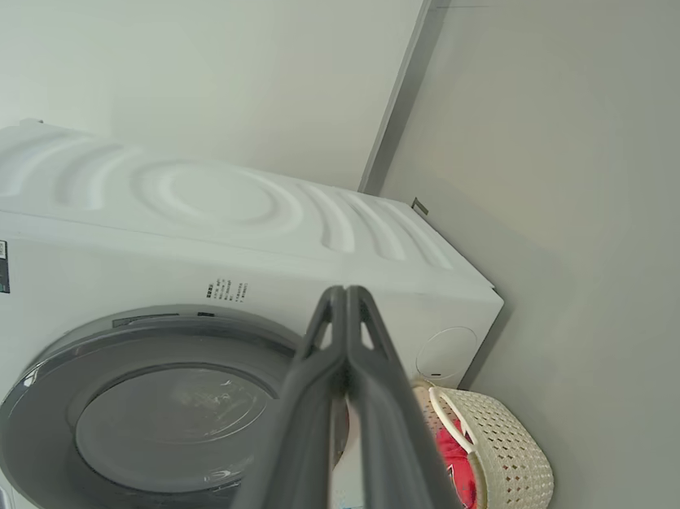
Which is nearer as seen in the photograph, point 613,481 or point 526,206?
point 613,481

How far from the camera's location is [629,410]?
44.6cm

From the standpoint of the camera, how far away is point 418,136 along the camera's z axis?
1.10 m

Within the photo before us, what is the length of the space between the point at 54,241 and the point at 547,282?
64.4 cm

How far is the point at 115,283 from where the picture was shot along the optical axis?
45.8 cm

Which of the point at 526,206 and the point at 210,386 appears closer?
the point at 210,386

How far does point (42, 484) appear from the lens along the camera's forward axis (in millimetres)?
485

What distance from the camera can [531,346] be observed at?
1.967ft

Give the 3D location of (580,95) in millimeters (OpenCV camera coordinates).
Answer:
(360, -239, 626)

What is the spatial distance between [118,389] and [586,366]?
614 mm

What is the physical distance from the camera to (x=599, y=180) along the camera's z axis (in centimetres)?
56.1

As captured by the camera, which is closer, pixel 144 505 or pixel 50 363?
pixel 50 363

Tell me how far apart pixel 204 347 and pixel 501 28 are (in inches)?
33.08

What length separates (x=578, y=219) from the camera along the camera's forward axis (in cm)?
57.7

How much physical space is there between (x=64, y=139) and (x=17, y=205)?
0.28m

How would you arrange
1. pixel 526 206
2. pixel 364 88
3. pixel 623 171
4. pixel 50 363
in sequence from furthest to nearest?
pixel 364 88, pixel 526 206, pixel 623 171, pixel 50 363

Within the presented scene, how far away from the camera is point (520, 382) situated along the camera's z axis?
0.60 metres

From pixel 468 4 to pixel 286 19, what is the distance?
1.414ft

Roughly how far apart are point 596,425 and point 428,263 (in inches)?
13.76

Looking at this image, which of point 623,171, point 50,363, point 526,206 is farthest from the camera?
point 526,206

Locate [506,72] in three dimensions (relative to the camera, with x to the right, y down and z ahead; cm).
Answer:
(31.9, -34.9, 80.8)

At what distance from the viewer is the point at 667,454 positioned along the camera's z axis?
397mm

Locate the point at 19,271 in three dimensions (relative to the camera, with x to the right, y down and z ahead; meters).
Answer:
(-0.347, 0.017, 0.417)
